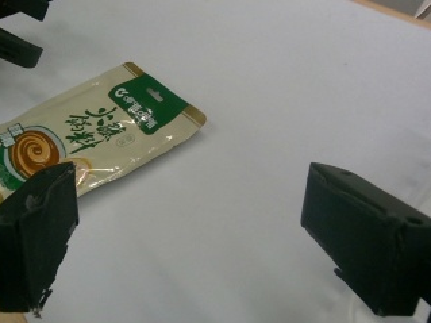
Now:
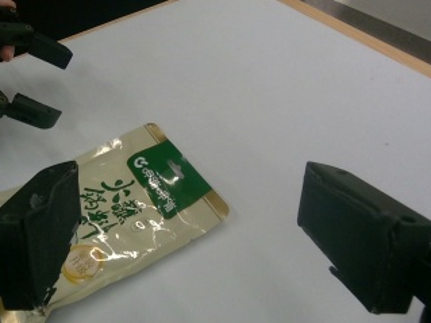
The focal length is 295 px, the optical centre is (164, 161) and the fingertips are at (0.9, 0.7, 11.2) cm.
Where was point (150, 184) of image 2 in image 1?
[132, 109]
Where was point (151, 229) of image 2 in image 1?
[135, 143]
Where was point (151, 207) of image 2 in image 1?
[134, 126]
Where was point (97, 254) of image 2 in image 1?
[86, 165]
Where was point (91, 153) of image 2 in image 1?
[73, 90]
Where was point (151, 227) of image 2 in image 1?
[135, 141]
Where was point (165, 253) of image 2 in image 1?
[150, 158]
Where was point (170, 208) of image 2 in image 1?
[151, 125]
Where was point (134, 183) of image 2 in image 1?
[116, 109]
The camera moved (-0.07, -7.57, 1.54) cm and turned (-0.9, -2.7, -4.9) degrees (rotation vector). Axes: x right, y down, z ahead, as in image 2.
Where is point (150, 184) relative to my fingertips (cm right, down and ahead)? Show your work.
In image 1: (132, 109)
Lens distortion: small
Without the rotation = (132, 109) rotated by (0.9, 2.7, 4.9) degrees = (151, 102)
Disparity in y = 102 − 184 = -82 px
Pixels from centre = 102 − 161 = -59 px
Depth = (focal length × move down − pixels from centre × move ahead) ÷ disparity = (295 × (-7.57) − (-59) × 1.54) ÷ (-82) = (-2233.15 − (-90.86)) ÷ (-82) = -2142.29 ÷ (-82) = 26.1 cm
Right of the camera = (x − centre x) × depth ÷ focal length = (150 − 164) × 26.1 ÷ 295 = -1.2 cm
Down from the camera = (y − centre y) × depth ÷ focal length = (184 − 161) × 26.1 ÷ 295 = 2.0 cm
From the fingertips = (right, down, depth) − fingertips = (-1.2, 2.0, 26.1) − (0.9, 0.7, 11.2) = (-2.1, 1.3, 14.9) cm
Between the fingers? no
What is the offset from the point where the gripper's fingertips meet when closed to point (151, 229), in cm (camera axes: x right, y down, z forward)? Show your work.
In image 1: (135, 143)
Lens distortion: small
Without the rotation = (135, 143) rotated by (0.9, 2.7, 4.9) degrees = (151, 137)
Disparity in y = 137 − 229 = -92 px
Pixels from centre = 137 − 161 = -24 px
Depth = (focal length × move down − pixels from centre × move ahead) ÷ disparity = (295 × (-7.57) − (-24) × 1.54) ÷ (-92) = (-2233.15 − (-36.96)) ÷ (-92) = -2196.19 ÷ (-92) = 23.9 cm
Right of the camera = (x − centre x) × depth ÷ focal length = (151 − 164) × 23.9 ÷ 295 = -1.1 cm
Down from the camera = (y − centre y) × depth ÷ focal length = (229 − 161) × 23.9 ÷ 295 = 5.5 cm
From the fingertips = (right, down, depth) − fingertips = (-1.1, 5.5, 23.9) − (0.9, 0.7, 11.2) = (-2.0, 4.8, 12.7) cm
Between the fingers? no
